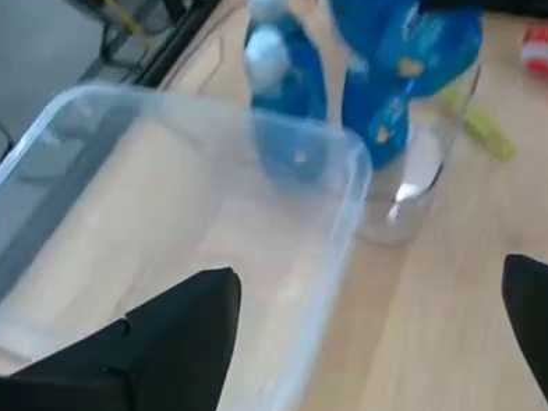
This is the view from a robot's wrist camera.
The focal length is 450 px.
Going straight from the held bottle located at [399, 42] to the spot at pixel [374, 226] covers 21 cm.
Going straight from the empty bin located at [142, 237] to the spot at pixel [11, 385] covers 43 cm.
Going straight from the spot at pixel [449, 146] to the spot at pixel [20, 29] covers 242 cm.
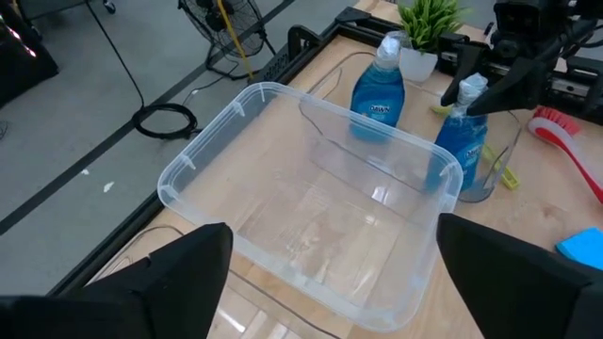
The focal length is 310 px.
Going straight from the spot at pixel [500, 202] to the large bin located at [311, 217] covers 27 cm.
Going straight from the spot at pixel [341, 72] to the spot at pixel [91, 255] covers 50 cm.
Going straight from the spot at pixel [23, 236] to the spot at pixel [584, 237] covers 189 cm.
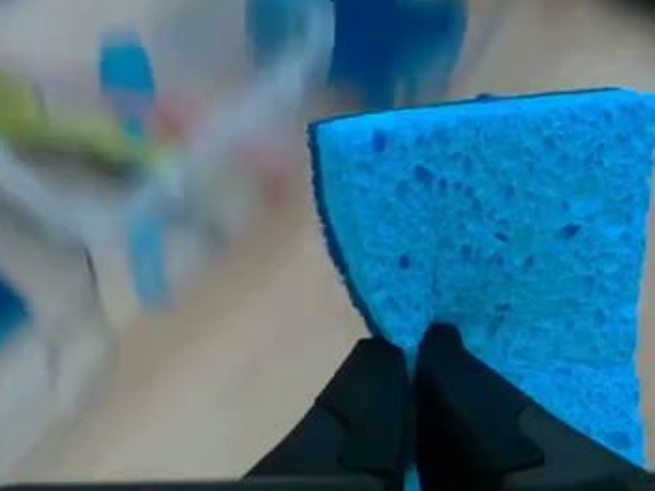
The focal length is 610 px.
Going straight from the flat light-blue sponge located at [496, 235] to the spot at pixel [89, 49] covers 46 cm.
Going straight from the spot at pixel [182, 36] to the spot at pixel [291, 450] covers 48 cm.
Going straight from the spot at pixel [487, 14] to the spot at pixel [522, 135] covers 50 cm.
